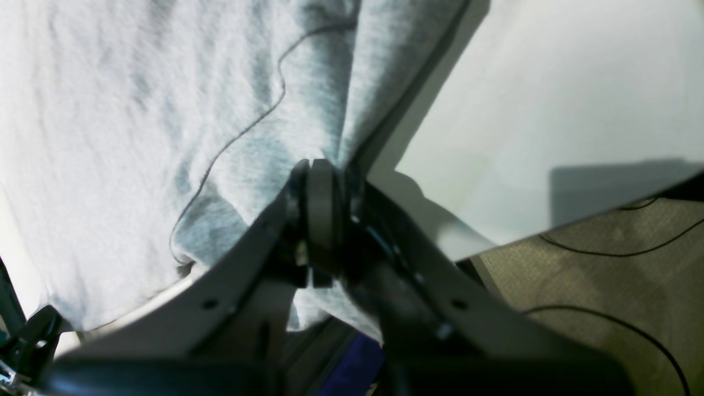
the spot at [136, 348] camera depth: 47 millimeters
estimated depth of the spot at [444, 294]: 62 millimeters
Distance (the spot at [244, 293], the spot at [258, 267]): 9 millimeters
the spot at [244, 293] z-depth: 62 millimeters
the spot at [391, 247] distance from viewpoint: 78 millimeters
